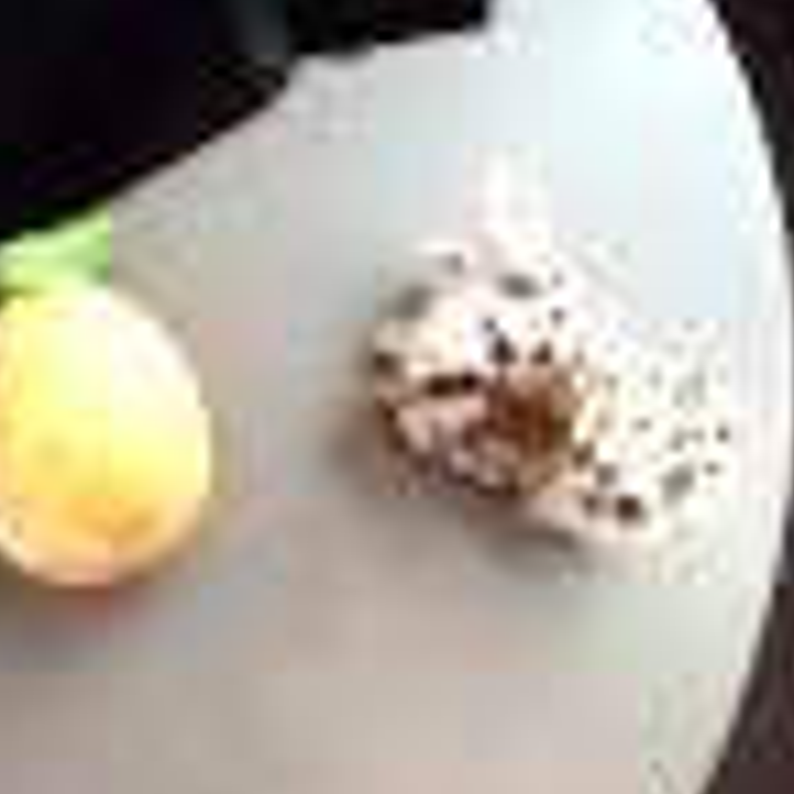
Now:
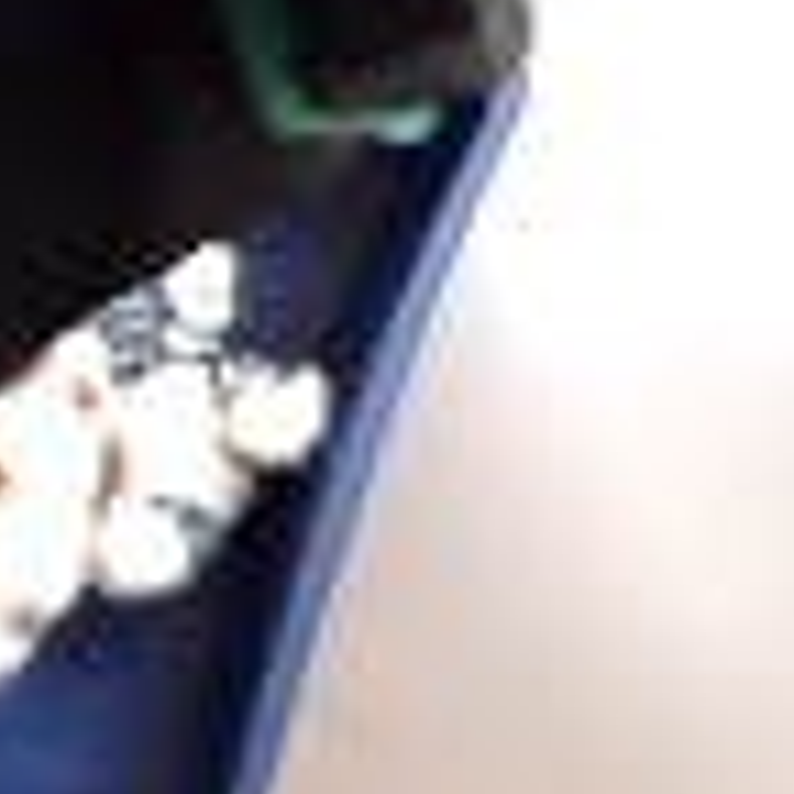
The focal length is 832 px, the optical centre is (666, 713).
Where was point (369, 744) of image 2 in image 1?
out of view
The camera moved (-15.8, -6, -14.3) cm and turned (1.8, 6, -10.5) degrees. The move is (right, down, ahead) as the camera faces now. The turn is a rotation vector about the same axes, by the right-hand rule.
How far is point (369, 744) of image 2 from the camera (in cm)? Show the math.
Same point in image 1: out of view, so can't triangulate
Depth ~ 37.8 cm
